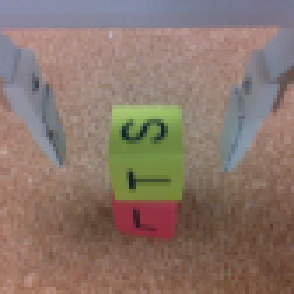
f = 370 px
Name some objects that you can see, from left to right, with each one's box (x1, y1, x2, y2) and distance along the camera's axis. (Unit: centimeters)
1. green letter block: [108, 105, 186, 200], 17.2 cm
2. red letter block: [112, 196, 178, 238], 20.3 cm

